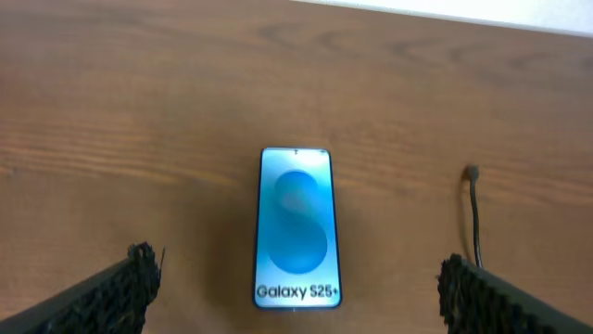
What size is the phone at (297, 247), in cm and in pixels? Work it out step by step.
Real size ≈ 15.4 cm
Edges: (297, 148), (297, 308)
Size in pixels = 308 - 148 = 160 px
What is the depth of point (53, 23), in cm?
39.1
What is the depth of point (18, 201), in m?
0.267
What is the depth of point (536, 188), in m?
0.346
